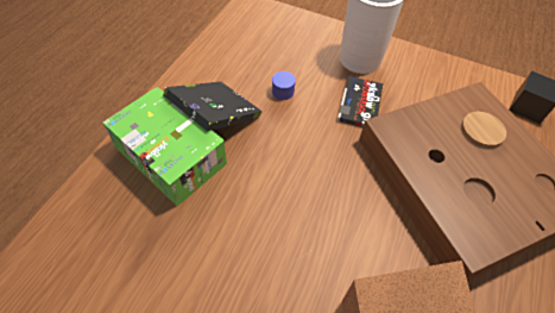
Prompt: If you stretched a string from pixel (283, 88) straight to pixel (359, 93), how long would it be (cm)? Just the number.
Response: 11.1

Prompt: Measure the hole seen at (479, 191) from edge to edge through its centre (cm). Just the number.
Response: 3.5

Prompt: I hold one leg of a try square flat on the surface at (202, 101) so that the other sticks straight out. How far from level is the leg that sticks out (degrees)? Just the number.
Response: 58

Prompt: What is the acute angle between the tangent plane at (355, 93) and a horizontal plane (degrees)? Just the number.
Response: 0

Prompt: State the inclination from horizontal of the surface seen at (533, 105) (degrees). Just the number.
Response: 90

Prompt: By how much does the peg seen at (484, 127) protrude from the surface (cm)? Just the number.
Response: 0.8

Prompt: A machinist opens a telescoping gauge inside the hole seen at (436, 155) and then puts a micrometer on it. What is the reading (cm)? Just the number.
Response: 2.0

